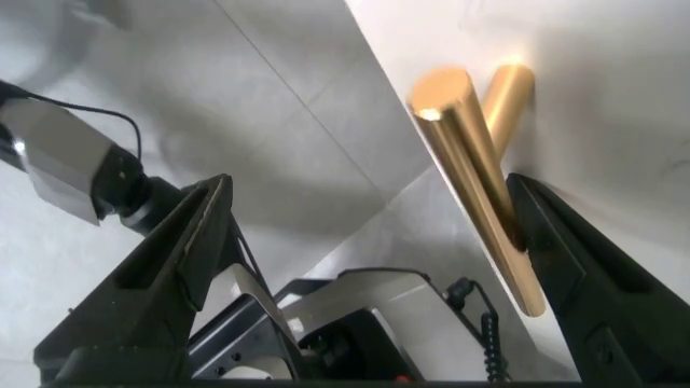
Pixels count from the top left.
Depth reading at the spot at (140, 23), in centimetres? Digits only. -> 51.9
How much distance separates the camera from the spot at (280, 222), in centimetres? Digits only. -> 86.9
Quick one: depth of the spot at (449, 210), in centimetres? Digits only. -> 86.8
